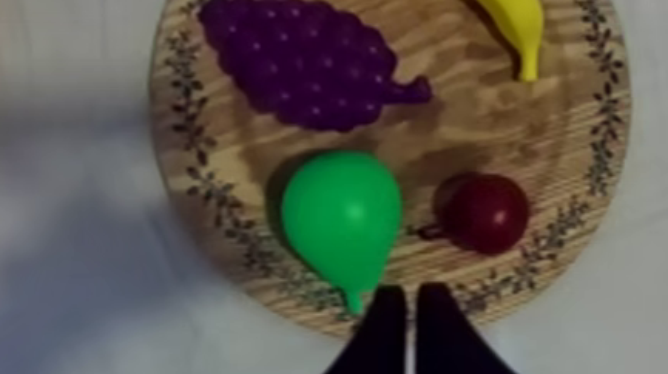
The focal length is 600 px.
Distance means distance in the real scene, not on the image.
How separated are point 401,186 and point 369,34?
4.07 inches

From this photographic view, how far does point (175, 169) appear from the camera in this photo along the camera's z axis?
360 millimetres

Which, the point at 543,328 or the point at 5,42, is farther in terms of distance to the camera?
the point at 543,328

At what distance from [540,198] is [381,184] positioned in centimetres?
13.0

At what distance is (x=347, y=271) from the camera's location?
344mm

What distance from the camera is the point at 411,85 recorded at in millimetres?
351

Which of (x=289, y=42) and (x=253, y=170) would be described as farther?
(x=253, y=170)

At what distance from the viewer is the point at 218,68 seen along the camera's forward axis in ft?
1.19

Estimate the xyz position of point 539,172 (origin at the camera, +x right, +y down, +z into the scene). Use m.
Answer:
(0.142, -0.010, 0.399)

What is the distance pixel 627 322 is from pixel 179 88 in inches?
14.49

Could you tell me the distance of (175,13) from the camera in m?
0.35

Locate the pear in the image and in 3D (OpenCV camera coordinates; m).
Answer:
[341, 217], at (0.004, 0.017, 0.332)

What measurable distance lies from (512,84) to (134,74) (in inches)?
9.94

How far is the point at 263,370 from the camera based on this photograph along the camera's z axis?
14.92 inches

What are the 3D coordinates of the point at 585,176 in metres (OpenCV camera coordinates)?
(0.178, -0.007, 0.398)

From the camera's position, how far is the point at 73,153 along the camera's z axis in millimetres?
357

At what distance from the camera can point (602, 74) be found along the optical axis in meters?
0.40

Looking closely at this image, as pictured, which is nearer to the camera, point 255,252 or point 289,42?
point 289,42
